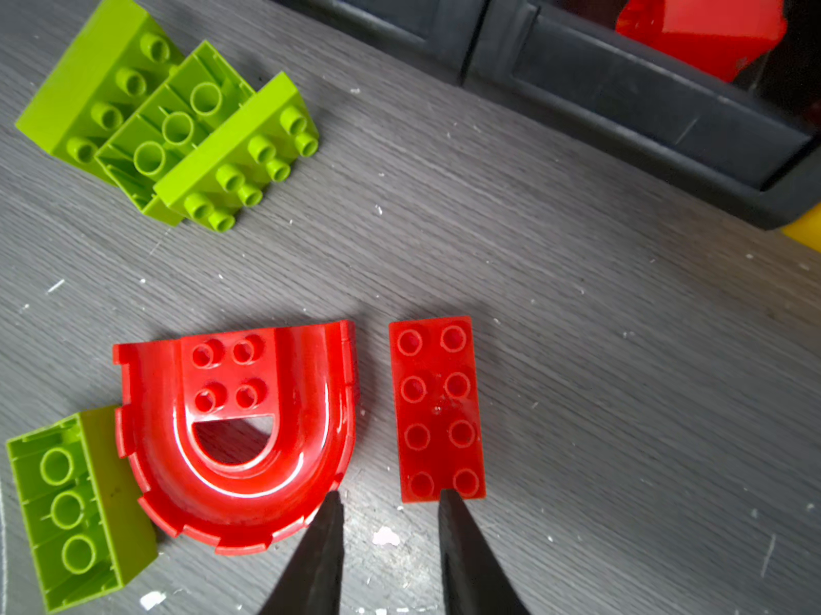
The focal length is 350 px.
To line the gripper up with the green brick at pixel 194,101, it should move 83mm to the left and 96mm up.
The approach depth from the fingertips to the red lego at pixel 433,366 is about 42mm.
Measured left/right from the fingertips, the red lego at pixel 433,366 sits 11mm to the right.
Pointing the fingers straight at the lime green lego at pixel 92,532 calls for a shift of 123mm to the left and 48mm down.
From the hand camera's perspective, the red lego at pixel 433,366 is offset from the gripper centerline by 14mm up.
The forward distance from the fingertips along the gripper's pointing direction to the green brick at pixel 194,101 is 94mm.
